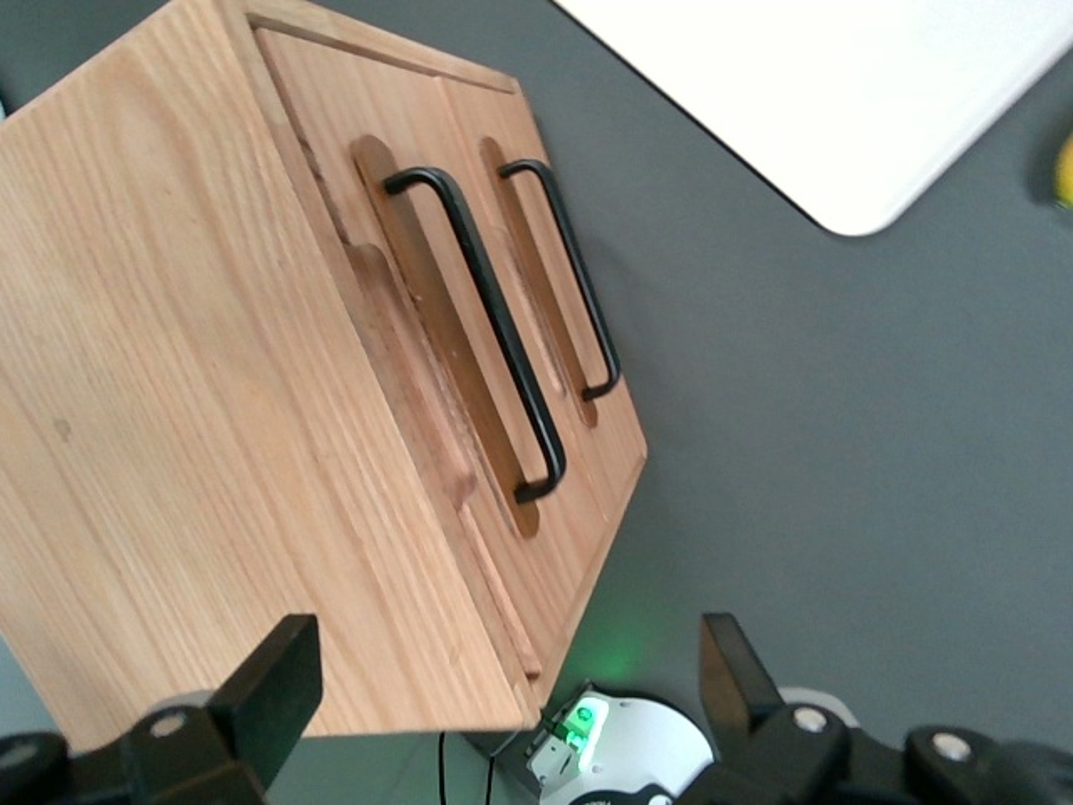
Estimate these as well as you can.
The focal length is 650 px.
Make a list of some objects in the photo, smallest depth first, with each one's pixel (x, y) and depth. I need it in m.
wooden drawer cabinet: [297, 314], 0.261 m
white rectangular board: [850, 109], 0.458 m

